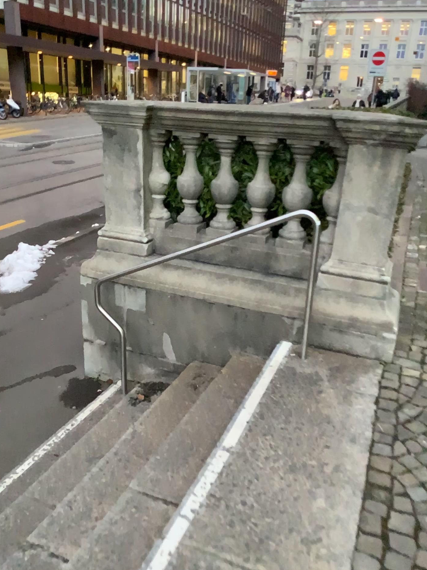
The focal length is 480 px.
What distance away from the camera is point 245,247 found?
340 cm

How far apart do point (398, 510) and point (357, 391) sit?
0.81 metres

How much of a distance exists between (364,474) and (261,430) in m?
0.50

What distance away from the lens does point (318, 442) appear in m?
2.25

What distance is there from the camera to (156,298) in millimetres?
3545

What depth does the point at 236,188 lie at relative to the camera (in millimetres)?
3386

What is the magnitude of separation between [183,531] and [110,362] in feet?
7.34

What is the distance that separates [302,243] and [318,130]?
0.74 metres

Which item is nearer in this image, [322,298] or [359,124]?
[359,124]

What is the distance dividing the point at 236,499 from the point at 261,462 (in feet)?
0.82

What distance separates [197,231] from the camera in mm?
3515

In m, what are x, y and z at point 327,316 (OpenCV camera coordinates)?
(0.73, 0.20, 3.10)

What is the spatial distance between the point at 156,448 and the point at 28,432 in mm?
1280

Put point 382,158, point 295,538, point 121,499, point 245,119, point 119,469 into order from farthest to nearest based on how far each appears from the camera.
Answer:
point 245,119 > point 382,158 > point 119,469 > point 121,499 > point 295,538

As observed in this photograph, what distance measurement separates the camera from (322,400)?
8.38 ft

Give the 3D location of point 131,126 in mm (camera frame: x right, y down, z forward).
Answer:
(-570, -1099, 3339)

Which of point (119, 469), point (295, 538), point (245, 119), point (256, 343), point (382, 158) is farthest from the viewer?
point (256, 343)

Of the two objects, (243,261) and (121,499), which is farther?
(243,261)

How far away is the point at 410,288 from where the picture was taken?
3.98 m

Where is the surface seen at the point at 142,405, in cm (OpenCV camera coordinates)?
(-46, 77, 311)

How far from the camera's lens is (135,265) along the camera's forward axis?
3.40 meters

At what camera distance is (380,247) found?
2.99 m
